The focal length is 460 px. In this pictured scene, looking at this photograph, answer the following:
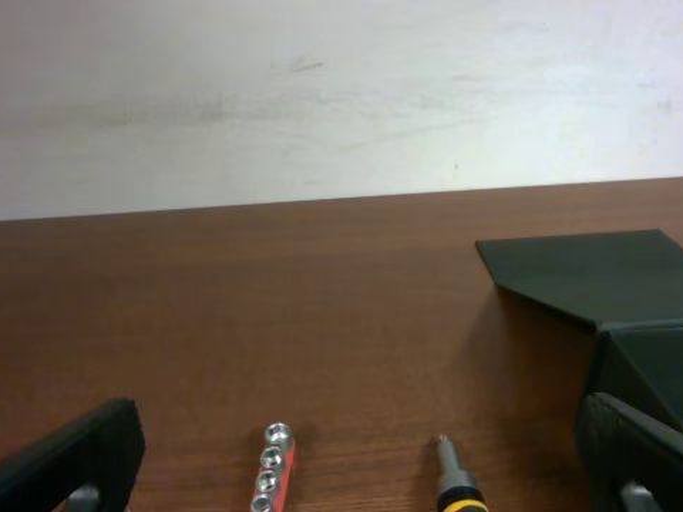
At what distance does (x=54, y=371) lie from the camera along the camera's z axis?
37.1 centimetres

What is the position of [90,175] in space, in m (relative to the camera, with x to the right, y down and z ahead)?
(-0.327, -0.105, 0.617)

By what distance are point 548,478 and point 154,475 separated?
23.4 centimetres

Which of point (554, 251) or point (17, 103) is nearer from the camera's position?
point (554, 251)

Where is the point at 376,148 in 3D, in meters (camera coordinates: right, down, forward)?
(0.046, -0.140, 0.601)

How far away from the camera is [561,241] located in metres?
0.49

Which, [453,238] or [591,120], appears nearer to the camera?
[453,238]

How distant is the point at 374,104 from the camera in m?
0.57

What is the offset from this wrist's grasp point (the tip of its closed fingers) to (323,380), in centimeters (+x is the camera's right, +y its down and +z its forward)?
(-1.6, 5.8, 24.6)

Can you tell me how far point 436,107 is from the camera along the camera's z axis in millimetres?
574

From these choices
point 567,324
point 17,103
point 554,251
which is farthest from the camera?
point 17,103

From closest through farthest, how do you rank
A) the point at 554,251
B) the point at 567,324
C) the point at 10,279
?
the point at 567,324 < the point at 554,251 < the point at 10,279

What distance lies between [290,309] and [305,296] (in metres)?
0.02

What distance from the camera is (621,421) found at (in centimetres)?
7.8

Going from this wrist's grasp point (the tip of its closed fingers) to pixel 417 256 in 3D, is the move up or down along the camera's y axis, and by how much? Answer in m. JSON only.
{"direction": "up", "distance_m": 0.033}

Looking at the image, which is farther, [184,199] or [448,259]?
[184,199]

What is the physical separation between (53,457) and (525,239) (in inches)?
19.37

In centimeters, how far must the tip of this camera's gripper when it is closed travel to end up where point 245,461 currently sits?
22.2

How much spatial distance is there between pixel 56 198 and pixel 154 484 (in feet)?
1.61

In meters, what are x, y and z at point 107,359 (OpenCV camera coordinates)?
(-0.188, 0.083, 0.380)

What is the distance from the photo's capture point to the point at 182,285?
0.47m

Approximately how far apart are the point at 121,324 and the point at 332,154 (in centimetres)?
32.5

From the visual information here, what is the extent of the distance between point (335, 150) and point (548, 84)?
278 mm

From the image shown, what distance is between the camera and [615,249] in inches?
18.26

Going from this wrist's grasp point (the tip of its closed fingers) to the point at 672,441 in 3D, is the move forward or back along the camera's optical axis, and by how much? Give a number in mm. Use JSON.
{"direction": "back", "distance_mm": 28}

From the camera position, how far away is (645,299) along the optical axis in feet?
1.01

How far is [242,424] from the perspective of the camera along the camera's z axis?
31.2 cm
